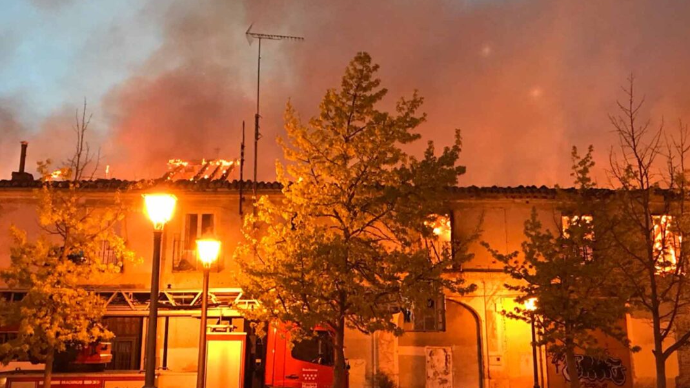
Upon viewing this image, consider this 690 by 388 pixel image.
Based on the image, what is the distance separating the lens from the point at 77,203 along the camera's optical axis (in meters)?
20.4

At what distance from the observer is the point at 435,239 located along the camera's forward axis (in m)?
14.9

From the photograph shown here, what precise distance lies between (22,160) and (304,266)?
17.3 meters

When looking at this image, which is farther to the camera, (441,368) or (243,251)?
(441,368)

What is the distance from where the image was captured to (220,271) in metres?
20.6

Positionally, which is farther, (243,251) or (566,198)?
(566,198)

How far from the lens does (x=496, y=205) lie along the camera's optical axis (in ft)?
69.5

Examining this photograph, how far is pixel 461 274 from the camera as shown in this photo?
2063cm

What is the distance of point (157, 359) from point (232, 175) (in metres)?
7.52

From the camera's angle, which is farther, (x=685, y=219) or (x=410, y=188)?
(x=685, y=219)

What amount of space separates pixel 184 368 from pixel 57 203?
6.70m

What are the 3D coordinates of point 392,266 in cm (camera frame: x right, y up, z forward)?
(106, -160, 1305)

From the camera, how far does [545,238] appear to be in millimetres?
17068

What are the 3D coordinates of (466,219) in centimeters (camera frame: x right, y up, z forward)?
(434, -92, 2104)

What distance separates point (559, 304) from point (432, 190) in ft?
18.9

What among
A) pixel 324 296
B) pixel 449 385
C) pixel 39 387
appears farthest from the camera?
pixel 449 385

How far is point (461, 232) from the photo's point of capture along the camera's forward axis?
821 inches

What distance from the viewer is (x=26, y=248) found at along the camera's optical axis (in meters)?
16.5

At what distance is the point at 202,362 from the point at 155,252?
4.10m

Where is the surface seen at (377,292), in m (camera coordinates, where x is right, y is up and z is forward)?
(0.73, -2.22, 13.23)

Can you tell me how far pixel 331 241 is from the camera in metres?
12.7

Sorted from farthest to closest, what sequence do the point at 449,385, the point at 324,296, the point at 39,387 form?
1. the point at 449,385
2. the point at 39,387
3. the point at 324,296

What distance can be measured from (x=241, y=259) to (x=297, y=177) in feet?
8.28
